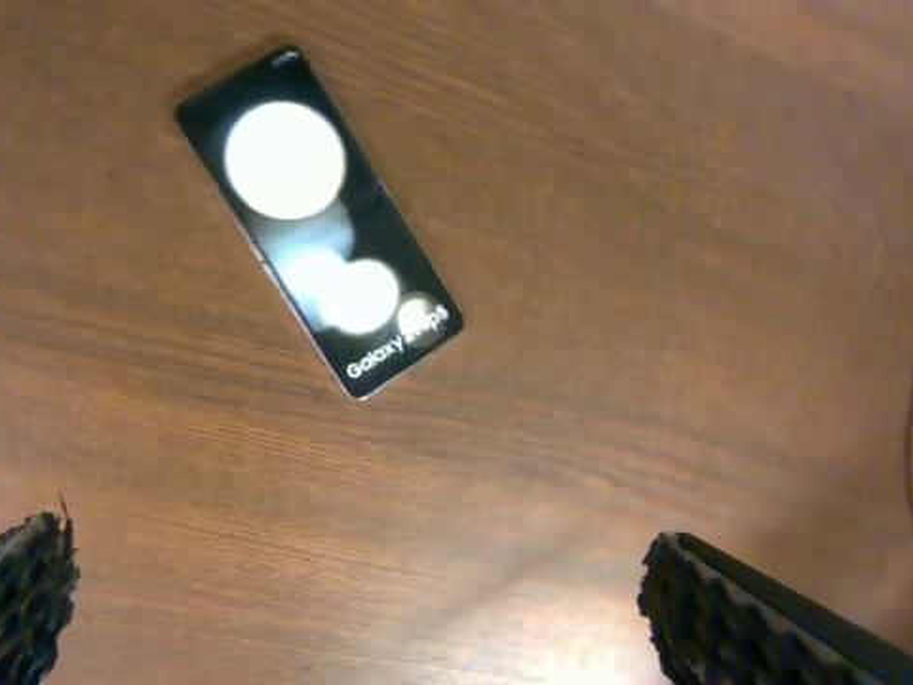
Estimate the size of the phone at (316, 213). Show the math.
Real span ≈ 16.6 cm
Opposite edges: (232, 74), (408, 365)
Span in pixels = √((408 − 232)² + (365 − 74)²) = 340 px
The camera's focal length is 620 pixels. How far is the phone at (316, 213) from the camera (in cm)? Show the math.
Depth = focal length × real span / span in pixels = 620 × 16.6 / 340 = 30.3 cm
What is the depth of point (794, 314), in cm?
36.9
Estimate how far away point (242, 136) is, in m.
0.296
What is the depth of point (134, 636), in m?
0.293
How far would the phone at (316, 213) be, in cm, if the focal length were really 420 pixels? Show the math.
Depth = focal length × real span / span in pixels = 420 × 16.6 / 340 = 20.5 cm
